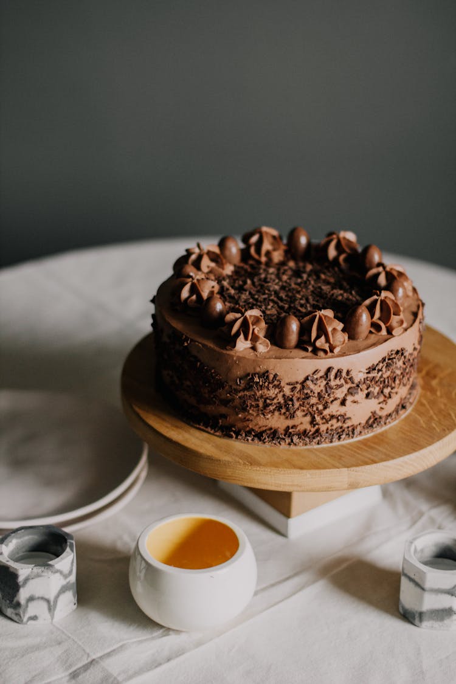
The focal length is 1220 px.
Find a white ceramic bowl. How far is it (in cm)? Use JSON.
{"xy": [193, 583], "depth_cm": 76.6}
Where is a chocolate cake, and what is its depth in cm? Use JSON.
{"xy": [287, 339], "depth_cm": 83.2}
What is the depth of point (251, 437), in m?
0.856
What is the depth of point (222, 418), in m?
0.862
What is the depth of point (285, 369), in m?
0.832
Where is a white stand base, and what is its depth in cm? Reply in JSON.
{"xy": [309, 515], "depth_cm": 88.4}
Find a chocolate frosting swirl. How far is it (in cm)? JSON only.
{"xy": [208, 260], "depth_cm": 94.2}
